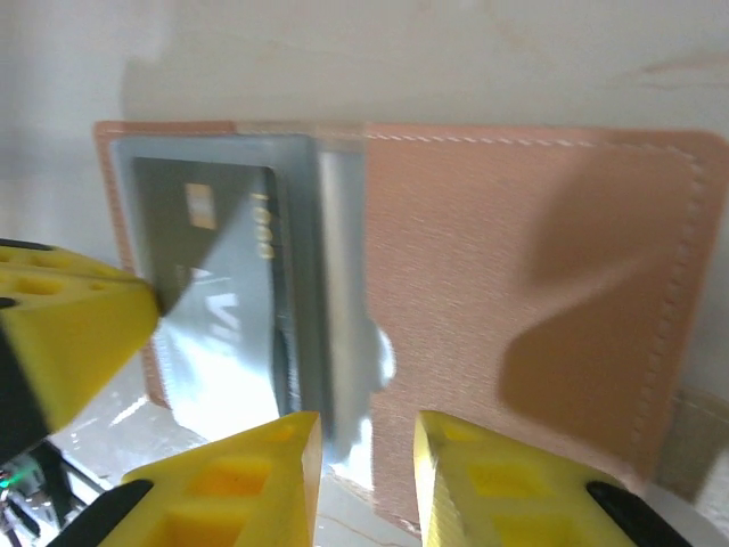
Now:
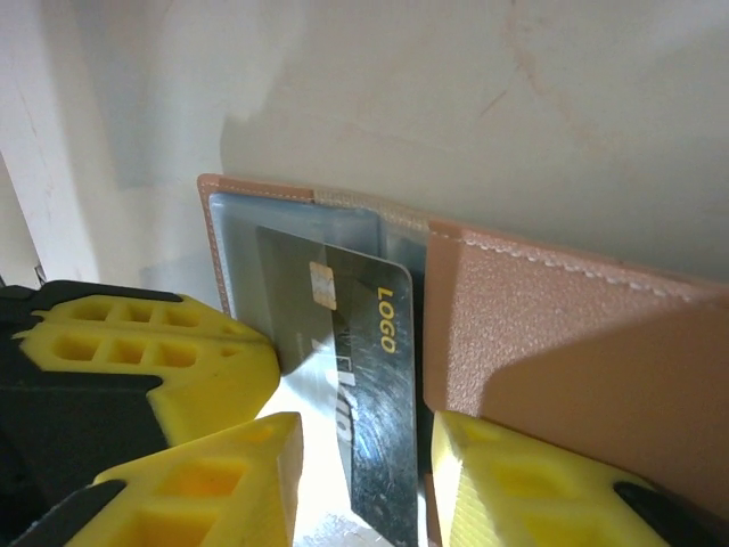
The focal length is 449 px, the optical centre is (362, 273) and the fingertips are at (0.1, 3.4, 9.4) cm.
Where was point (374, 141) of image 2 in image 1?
[302, 60]
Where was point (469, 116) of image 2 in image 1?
[400, 23]
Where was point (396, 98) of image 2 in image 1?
[325, 11]
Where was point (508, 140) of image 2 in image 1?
[437, 43]
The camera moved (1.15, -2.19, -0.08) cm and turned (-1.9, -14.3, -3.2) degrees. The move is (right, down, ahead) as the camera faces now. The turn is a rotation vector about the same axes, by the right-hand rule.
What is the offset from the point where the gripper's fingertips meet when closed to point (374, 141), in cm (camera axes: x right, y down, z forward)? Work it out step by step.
Same point in image 1: (302, 60)
Lens distortion: small
Without the rotation = (302, 60) rotated by (1.9, 14.3, 3.2) degrees = (427, 41)
Shift in y = 41 - 141 = -100 px
Pixels from centre = 41 - 273 = -232 px
Depth = (focal length · move down - pixels from centre · move ahead) / shift = (449 · (-2.19) - (-232) · (-0.08)) / (-100) = (-983.31 - 18.56) / (-100) = -1001.87 / (-100) = 10.0 cm
Right of the camera = (x - centre x) · depth / focal length = (374 - 362) · 10.0 / 449 = 0.3 cm
Down from the camera = (y - centre y) · depth / focal length = (141 - 273) · 10.0 / 449 = -2.9 cm
Offset = (right, down, depth) - fingertips = (0.3, -2.9, 10.0) - (0.1, 3.4, 9.4) = (0.2, -6.3, 0.6) cm
Between the fingers? no
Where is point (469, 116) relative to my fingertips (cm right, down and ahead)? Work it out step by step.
Same point in image 1: (400, 23)
Lens distortion: small
Without the rotation = (400, 23) rotated by (1.9, 14.3, 3.2) degrees = (536, -7)
Shift in y = -7 - 116 = -123 px
Pixels from centre = -7 - 273 = -280 px
Depth = (focal length · move down - pixels from centre · move ahead) / shift = (449 · (-2.19) - (-280) · (-0.08)) / (-123) = (-983.31 - 22.4) / (-123) = -1005.71 / (-123) = 8.2 cm
Right of the camera = (x - centre x) · depth / focal length = (469 - 362) · 8.2 / 449 = 2.0 cm
Down from the camera = (y - centre y) · depth / focal length = (116 - 273) · 8.2 / 449 = -2.9 cm
Offset = (right, down, depth) - fingertips = (2.0, -2.9, 8.2) - (0.1, 3.4, 9.4) = (1.9, -6.3, -1.2) cm
Between the fingers? no
